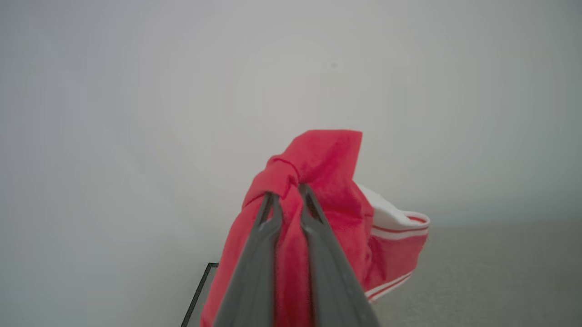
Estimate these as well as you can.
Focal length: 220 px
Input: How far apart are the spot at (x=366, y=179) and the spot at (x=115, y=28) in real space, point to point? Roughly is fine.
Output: 62 cm
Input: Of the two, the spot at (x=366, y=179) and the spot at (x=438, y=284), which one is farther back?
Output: the spot at (x=366, y=179)
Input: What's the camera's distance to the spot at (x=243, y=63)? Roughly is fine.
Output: 44 cm
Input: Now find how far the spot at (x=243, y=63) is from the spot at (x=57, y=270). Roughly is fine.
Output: 58 cm
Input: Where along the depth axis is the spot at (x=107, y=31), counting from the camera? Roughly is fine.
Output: 44 cm
